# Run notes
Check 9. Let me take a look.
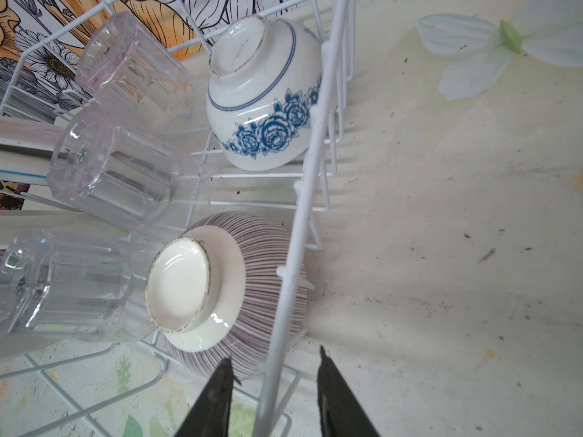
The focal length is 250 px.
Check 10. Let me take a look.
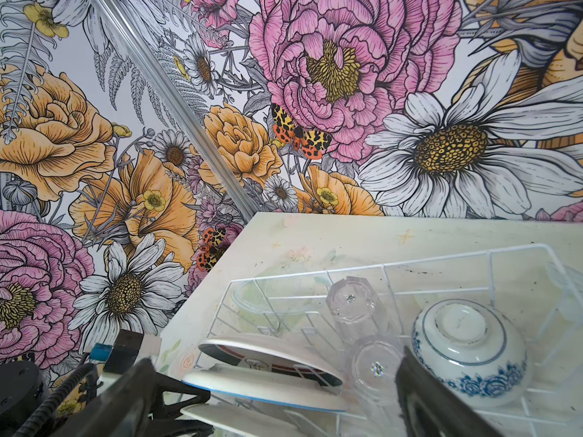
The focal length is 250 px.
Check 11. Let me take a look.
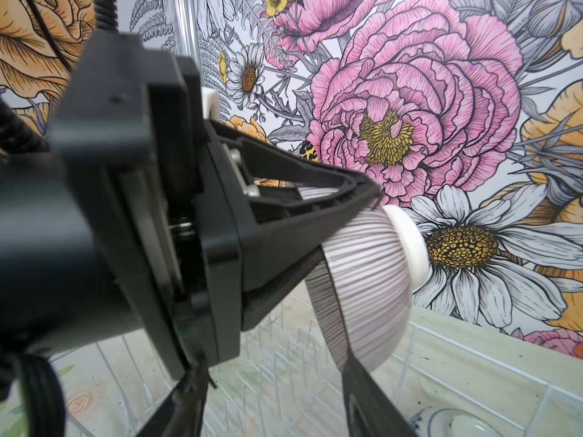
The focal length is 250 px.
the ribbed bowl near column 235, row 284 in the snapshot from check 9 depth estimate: 12.7 centimetres
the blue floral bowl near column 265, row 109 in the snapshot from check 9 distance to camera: 16.7 centimetres
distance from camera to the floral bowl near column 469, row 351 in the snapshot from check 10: 26.0 centimetres
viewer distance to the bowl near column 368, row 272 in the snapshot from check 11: 10.1 centimetres
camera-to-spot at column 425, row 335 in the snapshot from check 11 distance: 43.7 centimetres
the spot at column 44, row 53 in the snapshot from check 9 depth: 40.6 centimetres
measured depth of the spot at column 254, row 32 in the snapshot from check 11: 55.1 centimetres
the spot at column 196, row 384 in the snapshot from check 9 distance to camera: 19.8 centimetres
